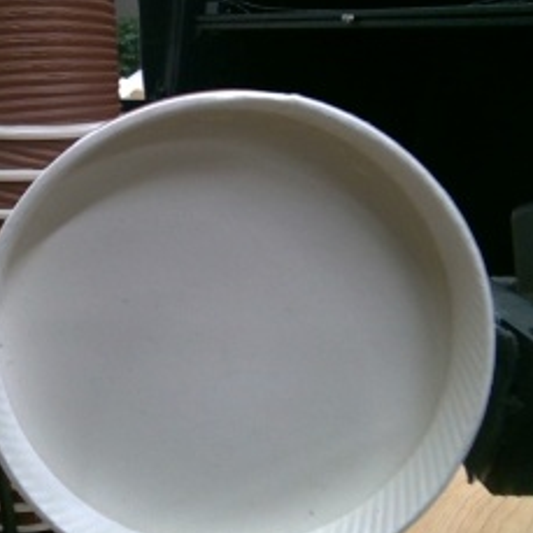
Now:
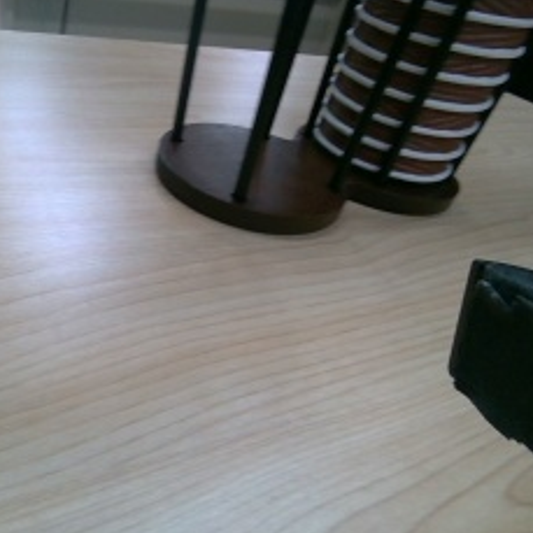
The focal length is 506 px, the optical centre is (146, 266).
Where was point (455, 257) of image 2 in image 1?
out of view
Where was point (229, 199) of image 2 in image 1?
out of view
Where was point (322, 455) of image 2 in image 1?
out of view
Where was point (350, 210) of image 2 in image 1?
out of view
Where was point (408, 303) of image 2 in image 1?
out of view
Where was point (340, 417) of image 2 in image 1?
out of view
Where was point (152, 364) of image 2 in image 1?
out of view
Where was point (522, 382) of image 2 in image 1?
on the gripper
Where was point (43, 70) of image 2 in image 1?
out of view
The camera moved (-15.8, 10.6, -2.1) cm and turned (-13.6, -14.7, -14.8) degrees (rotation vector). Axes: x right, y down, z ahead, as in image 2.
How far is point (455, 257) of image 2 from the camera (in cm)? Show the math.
In image 1: out of view, so can't triangulate
Depth ~ 26.4 cm
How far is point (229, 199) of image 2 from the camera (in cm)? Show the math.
In image 1: out of view, so can't triangulate
Depth ~ 24.4 cm
